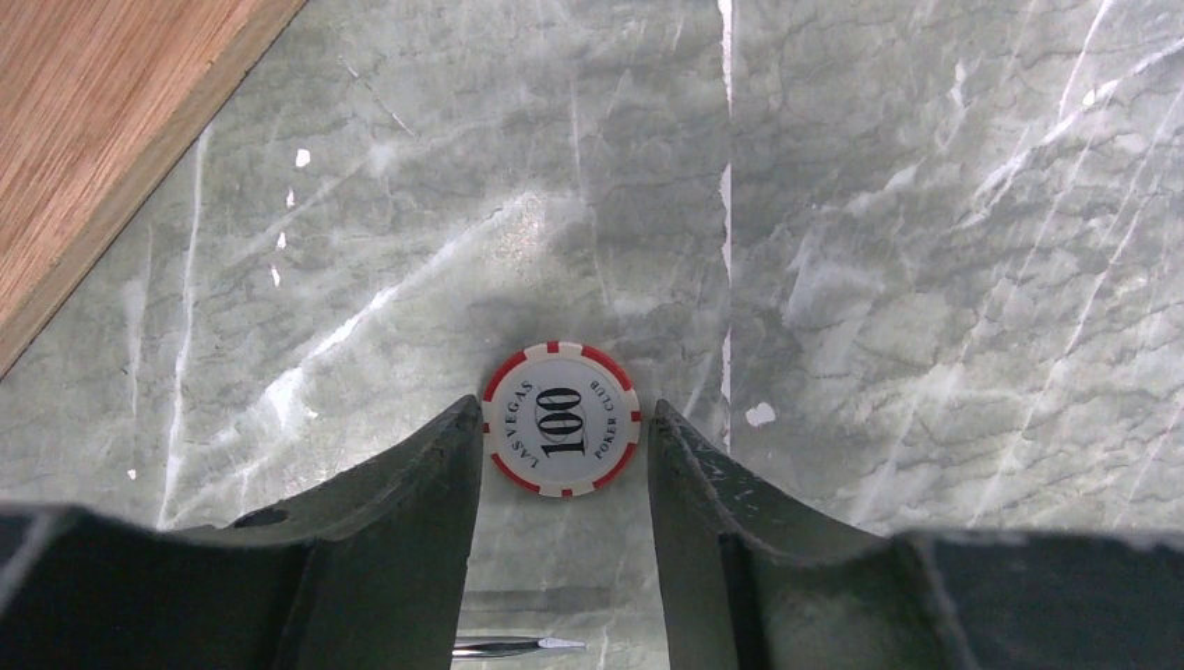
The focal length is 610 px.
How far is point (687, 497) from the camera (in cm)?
8.9
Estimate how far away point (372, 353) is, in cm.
15.1
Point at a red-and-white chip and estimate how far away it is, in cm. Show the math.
Location: (560, 411)
Edge pixels: (561, 342), (561, 496)
Span in pixels = 496 - 342 = 154 px
Actual span ≈ 4.0 cm
Depth = focal length * actual span / span in pixels = 610 * 4.0 / 154 = 15.8 cm
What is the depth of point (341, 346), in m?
0.151
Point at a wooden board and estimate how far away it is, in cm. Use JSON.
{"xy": [120, 69], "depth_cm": 12.7}
